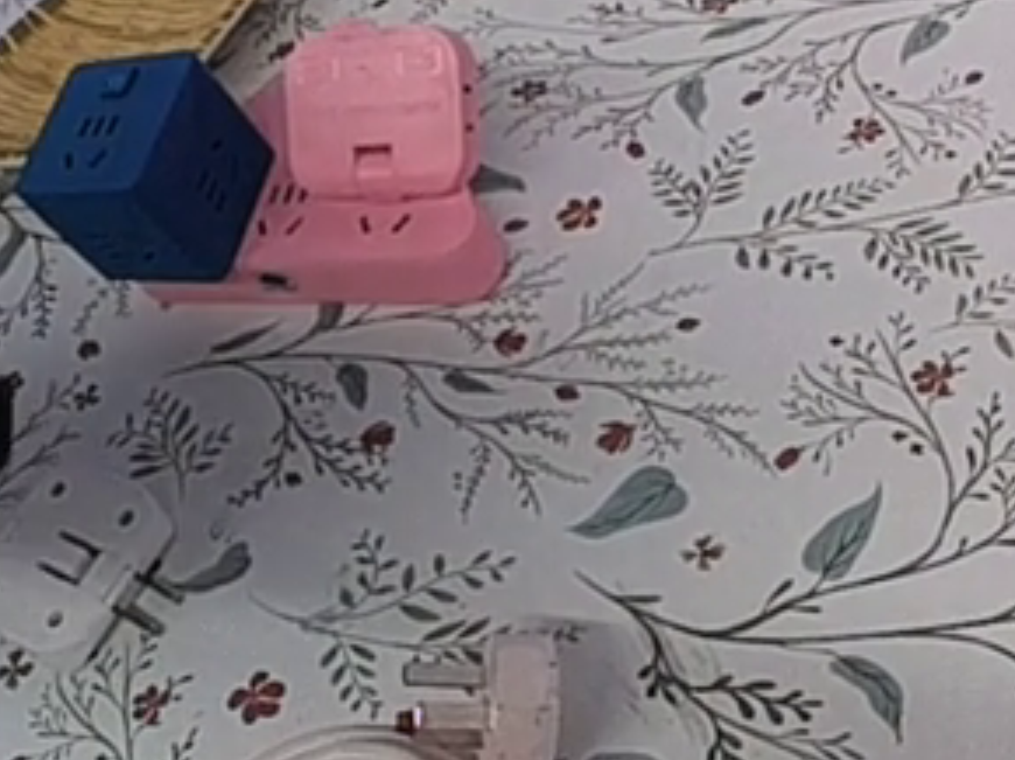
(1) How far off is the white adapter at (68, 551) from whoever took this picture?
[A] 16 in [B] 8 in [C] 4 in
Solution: A
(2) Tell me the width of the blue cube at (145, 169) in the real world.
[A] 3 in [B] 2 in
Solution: A
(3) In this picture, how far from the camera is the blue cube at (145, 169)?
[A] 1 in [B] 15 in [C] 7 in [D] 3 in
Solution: B
